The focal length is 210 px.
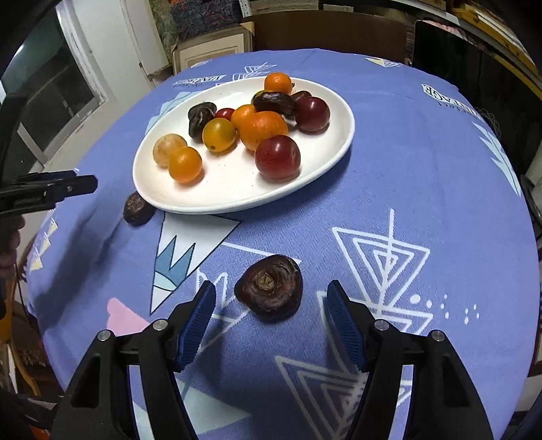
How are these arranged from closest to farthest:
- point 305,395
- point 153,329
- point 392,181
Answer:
point 153,329 < point 305,395 < point 392,181

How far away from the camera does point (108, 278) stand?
16.7 centimetres

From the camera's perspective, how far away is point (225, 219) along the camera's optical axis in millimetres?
180

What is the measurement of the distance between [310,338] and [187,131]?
28.7 centimetres

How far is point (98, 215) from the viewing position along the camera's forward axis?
217 millimetres

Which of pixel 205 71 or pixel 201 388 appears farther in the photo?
pixel 205 71

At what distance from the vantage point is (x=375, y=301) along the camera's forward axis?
0.418ft

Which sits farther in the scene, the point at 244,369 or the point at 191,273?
the point at 191,273

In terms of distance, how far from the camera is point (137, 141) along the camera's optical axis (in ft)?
0.965

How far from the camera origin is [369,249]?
0.146 m

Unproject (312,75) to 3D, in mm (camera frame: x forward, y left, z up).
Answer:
(319, -77, 301)

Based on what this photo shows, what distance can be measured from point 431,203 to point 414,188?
0.022 m

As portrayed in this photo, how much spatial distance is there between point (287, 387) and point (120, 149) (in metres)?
0.439

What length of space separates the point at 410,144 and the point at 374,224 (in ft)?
0.437

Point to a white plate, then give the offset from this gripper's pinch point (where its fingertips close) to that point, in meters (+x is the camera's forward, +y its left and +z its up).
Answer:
[237,193], offset (0.053, 0.032, 0.070)

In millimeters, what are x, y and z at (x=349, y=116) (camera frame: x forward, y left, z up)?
(180, -79, 117)

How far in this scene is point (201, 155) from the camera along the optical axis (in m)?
0.220

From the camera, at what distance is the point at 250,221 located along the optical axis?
17.5 centimetres
